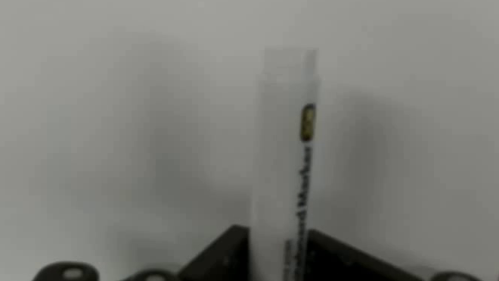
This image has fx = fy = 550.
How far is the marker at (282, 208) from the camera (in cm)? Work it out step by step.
Real size ≈ 1.4 cm
Endpoints: (250, 206), (306, 210)
Size in the image = sqrt((306 - 250)^2 + (210 - 206)^2) = 56 px
Depth = focal length * real size / size in the image = 550 * 1.4 / 56 = 13.8 cm
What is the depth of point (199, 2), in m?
0.172
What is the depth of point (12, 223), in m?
0.203
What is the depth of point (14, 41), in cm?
18.4
